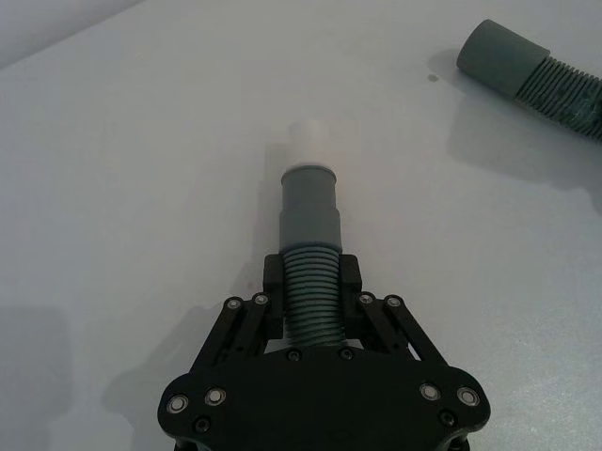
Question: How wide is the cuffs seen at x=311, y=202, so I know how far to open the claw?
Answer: Just about 2.2 centimetres.

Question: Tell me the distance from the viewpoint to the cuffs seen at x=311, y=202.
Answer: I'd estimate 15.0 centimetres.

